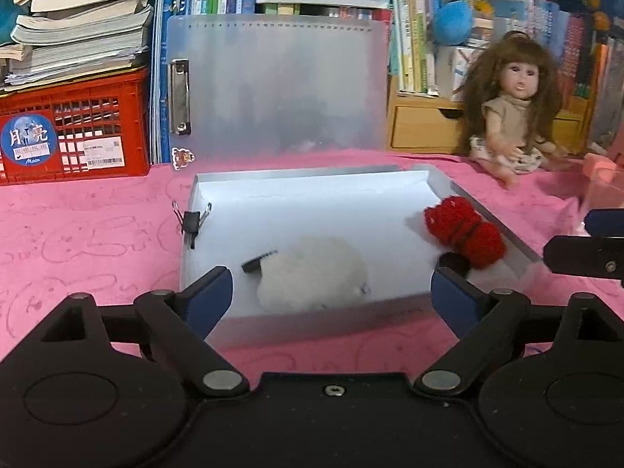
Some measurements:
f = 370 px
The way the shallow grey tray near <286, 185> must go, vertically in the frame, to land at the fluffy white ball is down.
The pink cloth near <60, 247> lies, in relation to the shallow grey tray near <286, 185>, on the left side of it in the image.
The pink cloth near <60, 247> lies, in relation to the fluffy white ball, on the left side of it in the image.
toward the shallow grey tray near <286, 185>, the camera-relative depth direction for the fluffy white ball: farther
